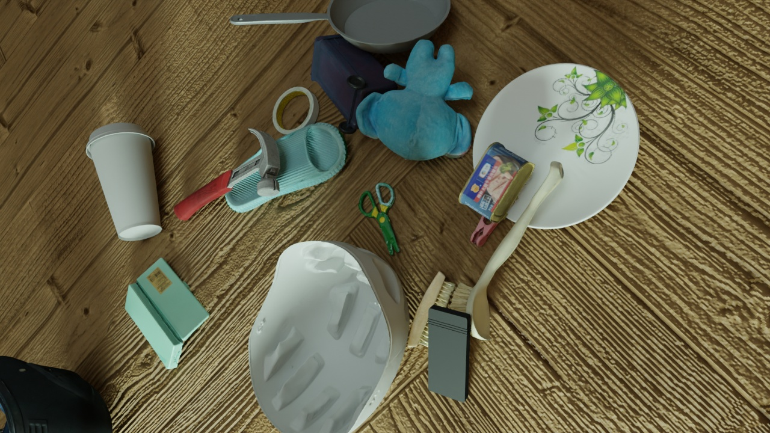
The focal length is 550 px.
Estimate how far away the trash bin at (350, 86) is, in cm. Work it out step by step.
Opposite edges: (321, 36), (378, 93)
Real size ≈ 13.4 cm
Size in the image = √((378 − 321)² + (93 − 36)²) = 81 px
Distance = focal length × real size / size in the image = 550 × 13.4 / 81 = 91.0 cm
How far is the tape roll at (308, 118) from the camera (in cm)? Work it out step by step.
Opposite edges: (294, 86), (294, 131)
Real size ≈ 8.3 cm
Size in the image = 131 − 86 = 45 px
Distance = focal length × real size / size in the image = 550 × 8.3 / 45 = 101.4 cm
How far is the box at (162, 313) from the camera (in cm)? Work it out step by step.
Opposite edges: (128, 285), (181, 354)
Real size ≈ 16.5 cm
Size in the image = √((181 − 128)² + (354 − 285)²) = 87 px
Distance = focal length × real size / size in the image = 550 × 16.5 / 87 = 104.3 cm
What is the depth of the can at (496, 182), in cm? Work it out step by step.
Opposite edges: (513, 153), (477, 212)
Real size ≈ 9.6 cm
Size in the image = √((513 − 477)² + (212 − 153)²) = 69 px
Distance = focal length × real size / size in the image = 550 × 9.6 / 69 = 76.5 cm
